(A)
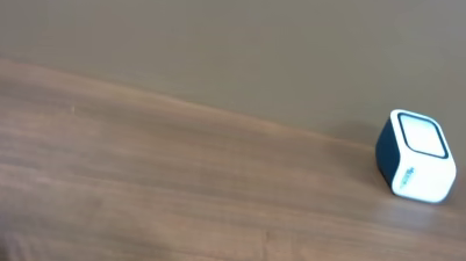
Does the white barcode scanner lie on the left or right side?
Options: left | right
right
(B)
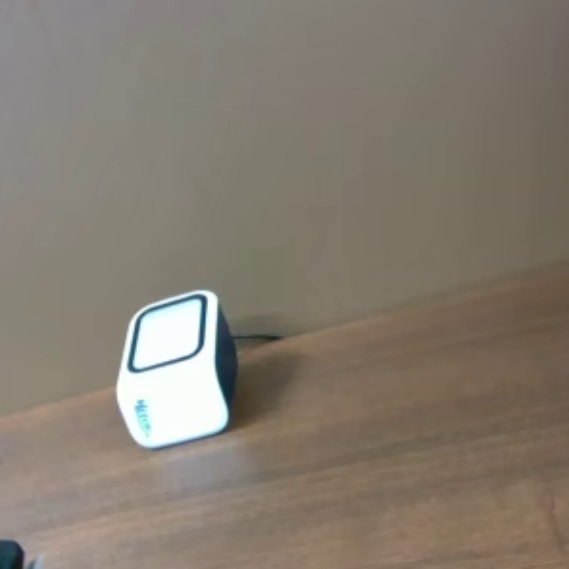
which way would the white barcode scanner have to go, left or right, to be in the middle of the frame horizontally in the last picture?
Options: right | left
right
